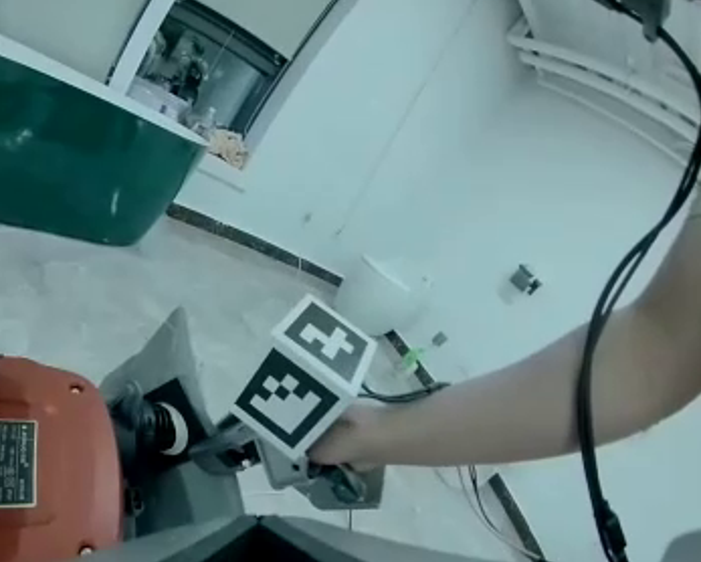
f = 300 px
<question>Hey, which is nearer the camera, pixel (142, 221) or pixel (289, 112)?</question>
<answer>Pixel (142, 221).</answer>
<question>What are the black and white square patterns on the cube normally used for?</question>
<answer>Letting a camera track position and orientation</answer>
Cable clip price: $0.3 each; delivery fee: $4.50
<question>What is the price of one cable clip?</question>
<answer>$0.3</answer>
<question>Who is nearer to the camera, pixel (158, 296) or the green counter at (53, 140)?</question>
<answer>The green counter at (53, 140).</answer>
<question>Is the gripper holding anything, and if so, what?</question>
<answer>Nothing that can be clearly seen</answer>
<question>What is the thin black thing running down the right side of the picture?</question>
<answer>A cable</answer>
